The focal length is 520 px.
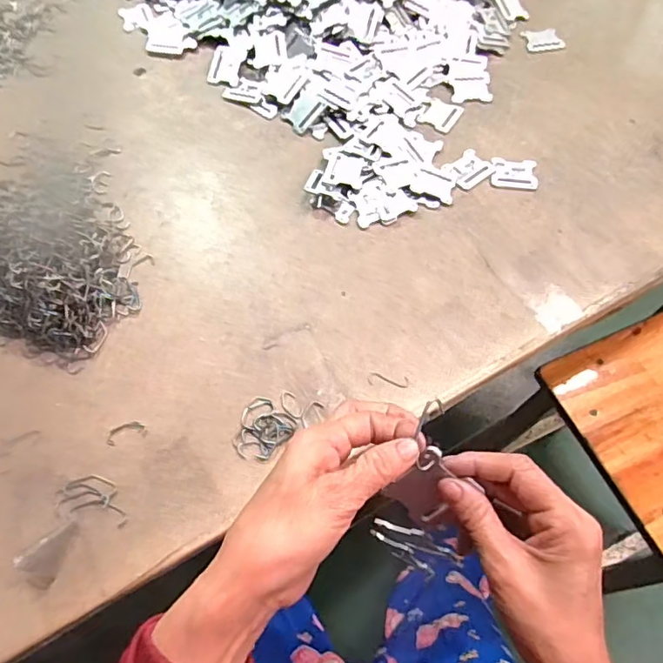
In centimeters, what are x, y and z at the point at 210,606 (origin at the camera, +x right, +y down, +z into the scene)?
(-5.7, 13.0, 24.7)

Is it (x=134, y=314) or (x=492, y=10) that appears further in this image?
(x=492, y=10)

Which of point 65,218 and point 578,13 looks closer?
point 65,218

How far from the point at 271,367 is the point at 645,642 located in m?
1.111

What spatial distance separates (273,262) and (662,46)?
0.632 meters

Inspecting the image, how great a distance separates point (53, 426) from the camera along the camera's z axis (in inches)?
18.69

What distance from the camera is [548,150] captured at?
2.057 feet

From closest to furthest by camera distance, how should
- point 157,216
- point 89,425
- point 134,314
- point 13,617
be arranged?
point 13,617, point 89,425, point 134,314, point 157,216

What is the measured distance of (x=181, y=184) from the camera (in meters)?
0.610

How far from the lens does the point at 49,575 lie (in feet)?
1.372

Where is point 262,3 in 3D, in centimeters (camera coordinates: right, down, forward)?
(-9.2, -43.5, 69.4)

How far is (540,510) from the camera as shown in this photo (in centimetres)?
27.1

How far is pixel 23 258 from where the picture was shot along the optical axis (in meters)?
0.482

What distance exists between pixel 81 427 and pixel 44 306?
0.390 feet

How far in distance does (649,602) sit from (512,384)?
0.532m

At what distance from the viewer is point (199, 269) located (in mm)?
554

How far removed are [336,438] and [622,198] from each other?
0.497 meters

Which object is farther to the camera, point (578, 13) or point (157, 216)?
point (578, 13)

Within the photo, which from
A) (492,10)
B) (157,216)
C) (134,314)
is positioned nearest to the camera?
(134,314)

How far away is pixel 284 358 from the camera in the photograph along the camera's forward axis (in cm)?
50.4

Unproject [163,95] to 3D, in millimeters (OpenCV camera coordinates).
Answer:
(-220, -309, 682)

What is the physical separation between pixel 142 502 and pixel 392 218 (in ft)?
1.238

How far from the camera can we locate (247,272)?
551 mm
